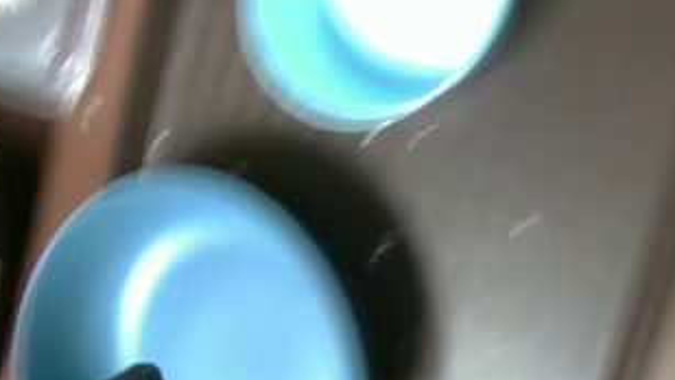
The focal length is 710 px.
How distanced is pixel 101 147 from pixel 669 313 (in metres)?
0.325

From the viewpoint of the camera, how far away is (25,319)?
398 mm

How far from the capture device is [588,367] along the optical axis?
30.0 cm

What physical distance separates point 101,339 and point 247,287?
0.093 metres

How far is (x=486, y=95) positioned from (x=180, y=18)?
184 millimetres

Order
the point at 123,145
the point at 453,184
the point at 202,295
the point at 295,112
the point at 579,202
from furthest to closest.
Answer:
the point at 123,145 > the point at 202,295 > the point at 295,112 > the point at 453,184 > the point at 579,202

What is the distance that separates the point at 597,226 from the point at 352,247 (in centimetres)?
12.1

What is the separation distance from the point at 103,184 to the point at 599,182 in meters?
0.285

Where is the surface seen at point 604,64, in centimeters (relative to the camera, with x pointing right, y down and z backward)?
(11.6, -5.5, -29.3)

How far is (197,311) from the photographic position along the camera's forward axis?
0.403 metres

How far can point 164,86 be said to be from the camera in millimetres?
414

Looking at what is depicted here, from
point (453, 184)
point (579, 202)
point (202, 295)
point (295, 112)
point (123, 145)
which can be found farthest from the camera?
point (123, 145)

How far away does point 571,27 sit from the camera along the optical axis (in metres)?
0.300

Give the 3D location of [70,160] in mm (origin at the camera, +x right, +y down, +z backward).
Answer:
(-156, -18, -451)

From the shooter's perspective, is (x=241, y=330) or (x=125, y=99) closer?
(x=241, y=330)

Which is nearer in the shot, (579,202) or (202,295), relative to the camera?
(579,202)

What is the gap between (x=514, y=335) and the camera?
31.6 cm

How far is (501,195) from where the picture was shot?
31.7 centimetres

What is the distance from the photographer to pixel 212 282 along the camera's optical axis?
1.306 feet

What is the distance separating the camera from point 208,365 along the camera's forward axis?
0.401 metres

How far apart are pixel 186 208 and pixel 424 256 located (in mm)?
127

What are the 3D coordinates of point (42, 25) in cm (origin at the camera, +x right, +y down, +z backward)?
(-17.1, -9.8, -44.7)

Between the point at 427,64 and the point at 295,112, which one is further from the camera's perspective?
the point at 295,112
